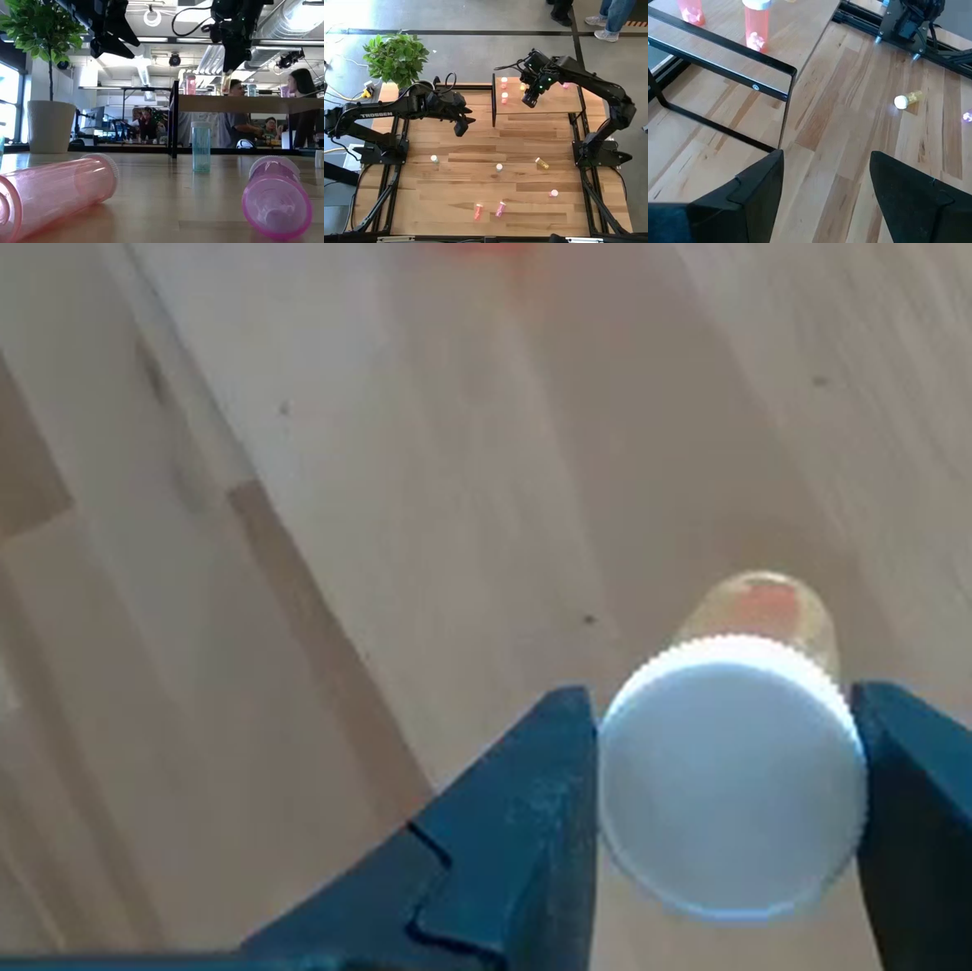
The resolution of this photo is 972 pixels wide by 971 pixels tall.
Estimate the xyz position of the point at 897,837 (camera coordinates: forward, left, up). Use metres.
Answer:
(0.085, -0.034, -0.019)

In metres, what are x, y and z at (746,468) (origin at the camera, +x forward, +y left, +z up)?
(0.175, -0.044, 0.023)

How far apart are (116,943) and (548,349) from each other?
264mm

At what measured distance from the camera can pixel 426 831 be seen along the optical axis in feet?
0.247

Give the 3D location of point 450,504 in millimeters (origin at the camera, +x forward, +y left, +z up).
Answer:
(182, 5, 17)

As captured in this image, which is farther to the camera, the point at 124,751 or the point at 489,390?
the point at 124,751

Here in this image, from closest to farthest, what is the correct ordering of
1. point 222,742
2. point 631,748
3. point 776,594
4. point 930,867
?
point 930,867 → point 631,748 → point 776,594 → point 222,742

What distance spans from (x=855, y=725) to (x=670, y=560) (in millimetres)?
84

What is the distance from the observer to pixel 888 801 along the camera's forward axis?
8.7 cm

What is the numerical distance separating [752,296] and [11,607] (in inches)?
10.70

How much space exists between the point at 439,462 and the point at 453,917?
0.415 ft

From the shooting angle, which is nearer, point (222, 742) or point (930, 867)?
point (930, 867)

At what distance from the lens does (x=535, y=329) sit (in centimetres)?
17.9

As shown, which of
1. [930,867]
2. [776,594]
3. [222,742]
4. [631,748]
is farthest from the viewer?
[222,742]

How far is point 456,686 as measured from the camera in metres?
0.183

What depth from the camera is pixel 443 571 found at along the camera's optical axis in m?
0.183

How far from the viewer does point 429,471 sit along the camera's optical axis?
0.183m

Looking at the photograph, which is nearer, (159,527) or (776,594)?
(776,594)

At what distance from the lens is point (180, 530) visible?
1.143 feet

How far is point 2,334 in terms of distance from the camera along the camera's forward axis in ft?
1.167

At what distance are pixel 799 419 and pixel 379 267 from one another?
0.249ft

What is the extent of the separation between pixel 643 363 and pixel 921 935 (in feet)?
0.384

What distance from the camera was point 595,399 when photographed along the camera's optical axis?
17.8 cm
